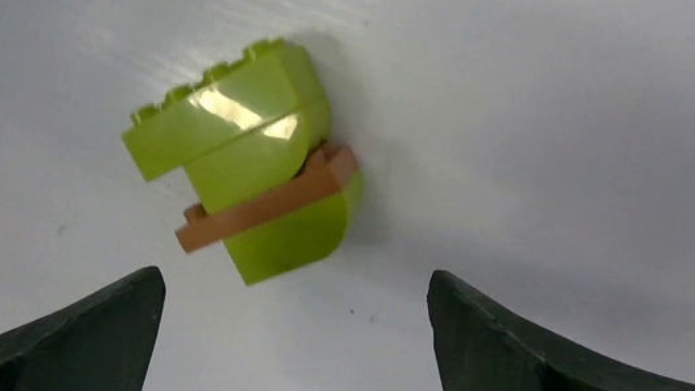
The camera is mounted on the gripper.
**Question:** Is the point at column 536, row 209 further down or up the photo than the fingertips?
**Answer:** Up.

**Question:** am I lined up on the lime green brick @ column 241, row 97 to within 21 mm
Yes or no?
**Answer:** No.

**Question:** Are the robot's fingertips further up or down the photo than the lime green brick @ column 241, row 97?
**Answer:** Down.

